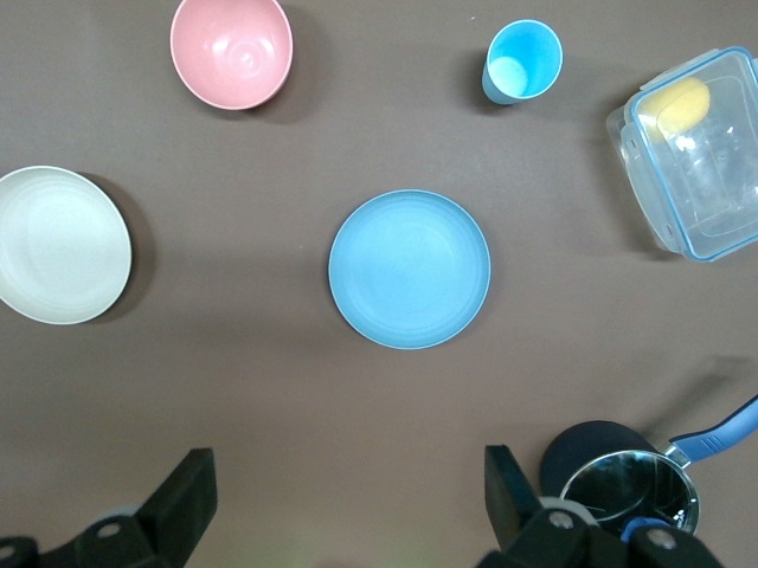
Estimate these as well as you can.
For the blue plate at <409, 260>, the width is 201 millimetres.
